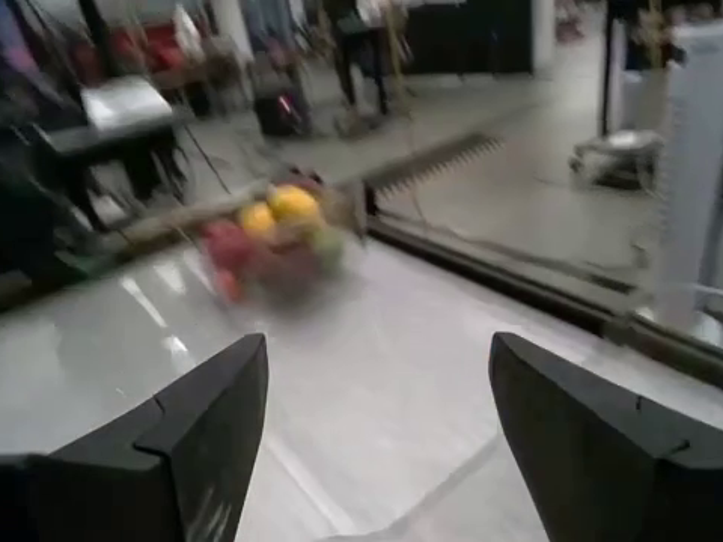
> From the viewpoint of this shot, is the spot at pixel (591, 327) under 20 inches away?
Yes
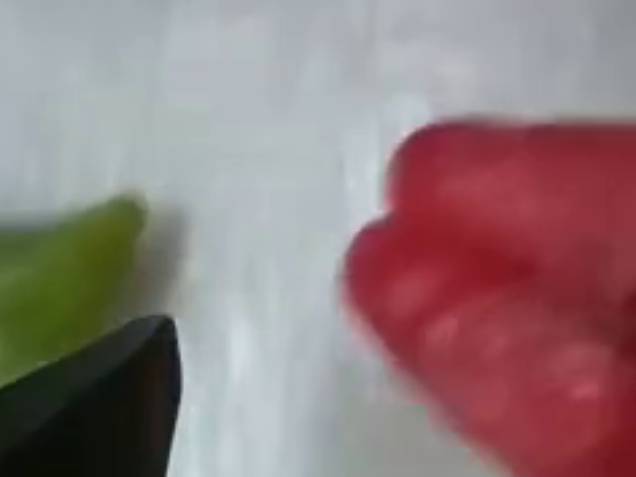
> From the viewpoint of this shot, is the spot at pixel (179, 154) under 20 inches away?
Yes
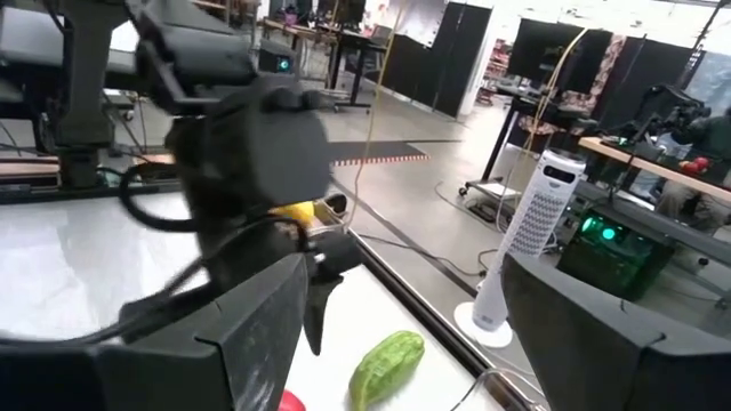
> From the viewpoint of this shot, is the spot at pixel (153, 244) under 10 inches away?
No
